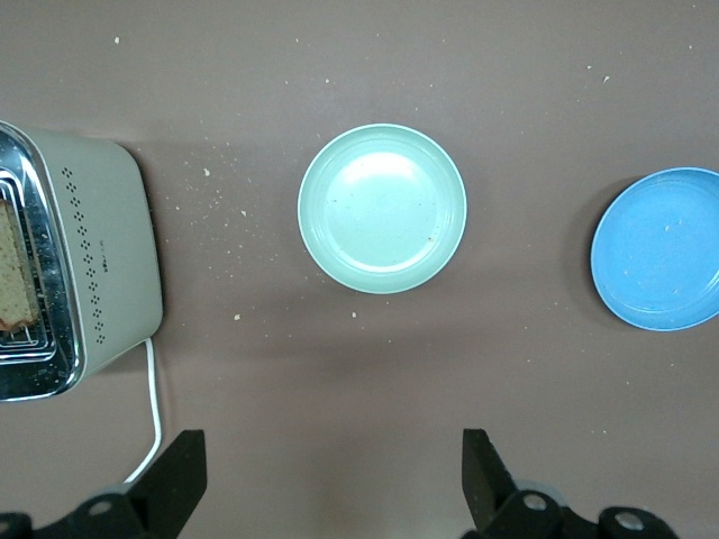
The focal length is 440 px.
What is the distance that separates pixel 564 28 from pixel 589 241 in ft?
0.82

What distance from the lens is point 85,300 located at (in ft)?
1.29

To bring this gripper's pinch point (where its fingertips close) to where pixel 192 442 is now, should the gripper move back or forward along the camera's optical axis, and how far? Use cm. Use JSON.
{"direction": "back", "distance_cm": 2.5}

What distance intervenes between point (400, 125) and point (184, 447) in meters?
0.46

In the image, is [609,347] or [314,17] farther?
[609,347]

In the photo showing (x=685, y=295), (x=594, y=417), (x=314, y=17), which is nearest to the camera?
(x=314, y=17)

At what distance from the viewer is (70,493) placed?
2.011 feet

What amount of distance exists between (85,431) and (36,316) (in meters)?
0.30

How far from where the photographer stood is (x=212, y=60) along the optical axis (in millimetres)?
503

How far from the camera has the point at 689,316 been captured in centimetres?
53.2

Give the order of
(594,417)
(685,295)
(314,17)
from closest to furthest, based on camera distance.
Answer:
(314,17) → (685,295) → (594,417)

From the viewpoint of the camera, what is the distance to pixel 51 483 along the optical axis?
61.0 cm

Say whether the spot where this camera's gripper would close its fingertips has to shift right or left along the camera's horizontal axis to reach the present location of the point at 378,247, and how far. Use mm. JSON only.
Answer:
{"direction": "right", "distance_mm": 29}

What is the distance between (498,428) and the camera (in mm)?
586

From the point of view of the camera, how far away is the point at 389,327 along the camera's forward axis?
561mm

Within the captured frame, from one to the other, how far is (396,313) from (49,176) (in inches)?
15.21

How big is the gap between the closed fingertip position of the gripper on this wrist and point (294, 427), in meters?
0.46

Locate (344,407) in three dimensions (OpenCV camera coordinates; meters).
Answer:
(-0.025, 0.178, 0.583)

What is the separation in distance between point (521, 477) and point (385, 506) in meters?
0.19

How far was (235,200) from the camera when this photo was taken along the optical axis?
1.749 ft

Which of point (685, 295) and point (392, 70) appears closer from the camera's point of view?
point (392, 70)

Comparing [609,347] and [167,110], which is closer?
[167,110]

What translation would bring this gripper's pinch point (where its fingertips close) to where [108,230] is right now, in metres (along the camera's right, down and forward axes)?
(-0.245, -0.106, 0.269)

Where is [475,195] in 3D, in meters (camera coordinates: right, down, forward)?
(0.137, -0.095, 0.529)

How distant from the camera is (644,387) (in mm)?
571

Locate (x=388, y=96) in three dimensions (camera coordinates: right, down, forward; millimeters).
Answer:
(29, -209, 509)

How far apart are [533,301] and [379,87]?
32.4cm
